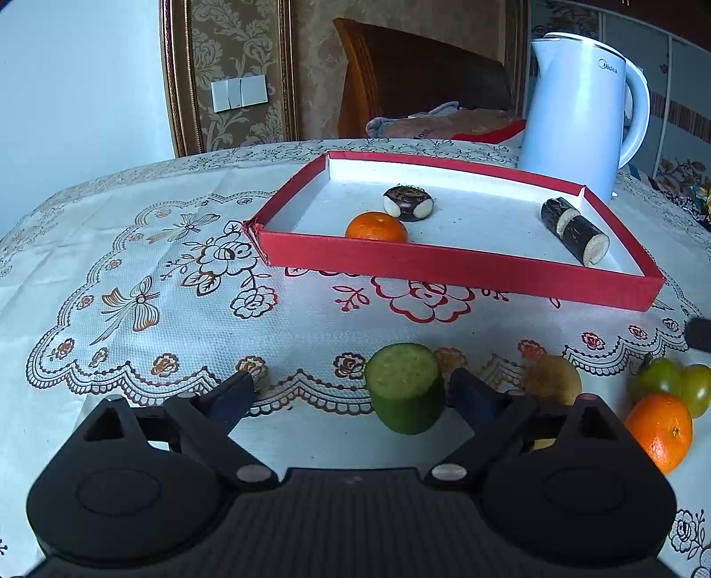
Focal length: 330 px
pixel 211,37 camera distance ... 24.2in
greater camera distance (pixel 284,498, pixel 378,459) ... Pixel 378,459
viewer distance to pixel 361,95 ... 39.9in
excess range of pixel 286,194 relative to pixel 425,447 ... 5.6in
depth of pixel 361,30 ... 36.6in
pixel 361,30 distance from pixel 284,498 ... 52.7in
